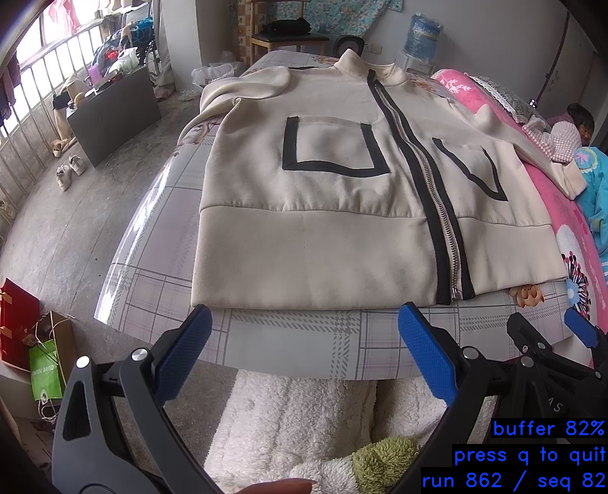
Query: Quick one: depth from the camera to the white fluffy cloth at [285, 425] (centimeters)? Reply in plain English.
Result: 15.5cm or so.
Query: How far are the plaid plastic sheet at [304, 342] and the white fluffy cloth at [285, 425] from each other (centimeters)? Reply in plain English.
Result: About 8.6cm apart.
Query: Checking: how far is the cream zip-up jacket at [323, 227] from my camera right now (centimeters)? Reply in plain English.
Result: Looks like 20.5cm.
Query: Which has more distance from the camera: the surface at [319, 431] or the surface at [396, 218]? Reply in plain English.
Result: The surface at [396, 218] is deeper.
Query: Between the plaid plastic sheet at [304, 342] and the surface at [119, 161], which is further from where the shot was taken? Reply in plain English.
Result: It's the surface at [119, 161].
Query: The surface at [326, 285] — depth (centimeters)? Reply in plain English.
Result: It's about 17.6cm away.
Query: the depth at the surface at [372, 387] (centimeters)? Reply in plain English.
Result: I'd say 19.6cm.
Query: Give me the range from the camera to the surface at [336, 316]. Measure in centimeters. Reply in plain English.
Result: Depth: 17.3cm.
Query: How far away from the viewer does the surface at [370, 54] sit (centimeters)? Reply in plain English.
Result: Approximately 145.8cm.
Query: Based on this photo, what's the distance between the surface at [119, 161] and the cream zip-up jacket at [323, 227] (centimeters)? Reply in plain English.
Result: Close to 135.2cm.
